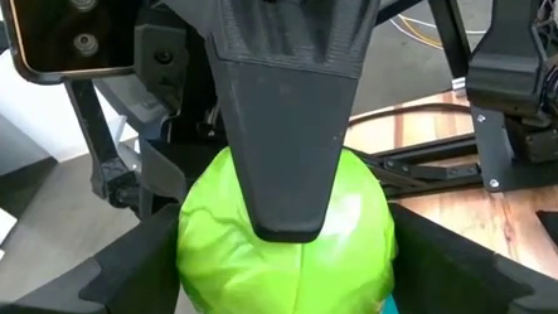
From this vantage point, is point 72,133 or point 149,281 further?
point 72,133

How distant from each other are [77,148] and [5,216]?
843mm

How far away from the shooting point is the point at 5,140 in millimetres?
3537

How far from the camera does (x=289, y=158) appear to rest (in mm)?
76

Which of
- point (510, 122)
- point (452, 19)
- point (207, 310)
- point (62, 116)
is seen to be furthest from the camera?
point (62, 116)

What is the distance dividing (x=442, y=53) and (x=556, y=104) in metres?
1.840

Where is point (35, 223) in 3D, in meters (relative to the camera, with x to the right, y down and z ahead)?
(-2.044, 0.562, 3.266)

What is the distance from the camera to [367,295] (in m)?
0.088

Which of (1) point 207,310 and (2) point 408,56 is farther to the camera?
(2) point 408,56

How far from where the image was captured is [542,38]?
1.242ft

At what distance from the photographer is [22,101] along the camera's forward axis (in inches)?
126.89

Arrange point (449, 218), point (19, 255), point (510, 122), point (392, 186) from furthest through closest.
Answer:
point (19, 255), point (392, 186), point (449, 218), point (510, 122)

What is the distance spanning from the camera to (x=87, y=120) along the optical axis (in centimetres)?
64.4

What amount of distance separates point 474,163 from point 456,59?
111.5 cm

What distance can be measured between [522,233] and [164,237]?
0.471 m

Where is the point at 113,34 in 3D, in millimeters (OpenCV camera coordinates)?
(-54, -40, 129)

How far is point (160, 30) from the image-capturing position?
121mm

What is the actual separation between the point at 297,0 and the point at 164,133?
0.087 meters

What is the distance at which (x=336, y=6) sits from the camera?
80 mm

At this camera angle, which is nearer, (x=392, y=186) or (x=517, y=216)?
(x=517, y=216)

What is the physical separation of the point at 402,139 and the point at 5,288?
3251mm

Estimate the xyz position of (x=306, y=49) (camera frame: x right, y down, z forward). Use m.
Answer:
(0.005, -0.020, 0.078)

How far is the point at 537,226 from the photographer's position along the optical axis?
1.487 feet
